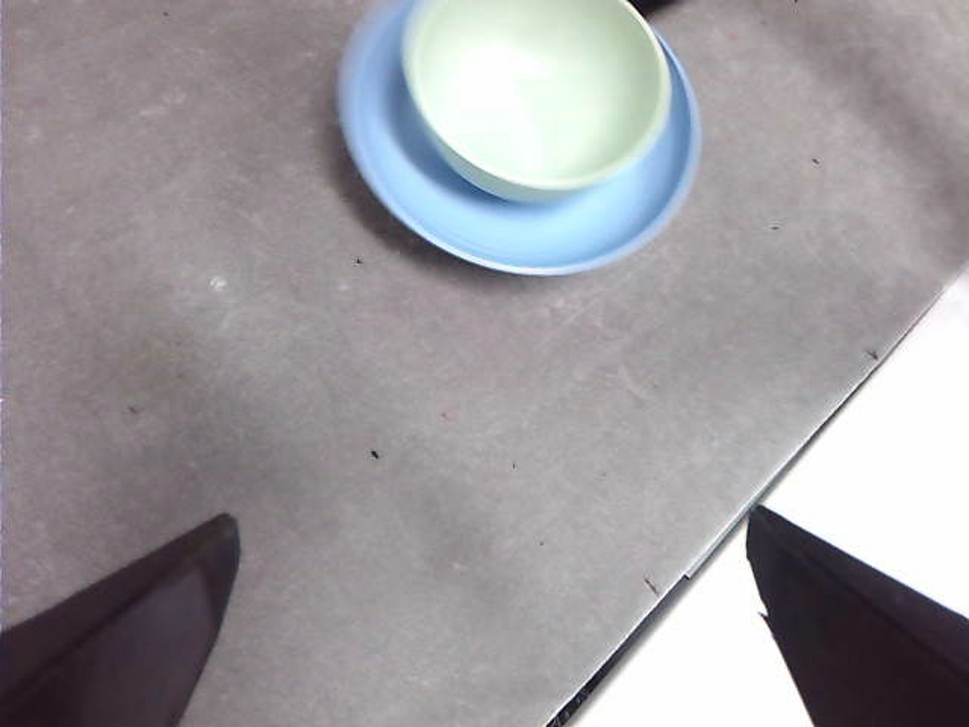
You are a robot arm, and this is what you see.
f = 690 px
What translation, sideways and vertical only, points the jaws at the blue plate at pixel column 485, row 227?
The offset is 0.8 cm left and 0.0 cm up.

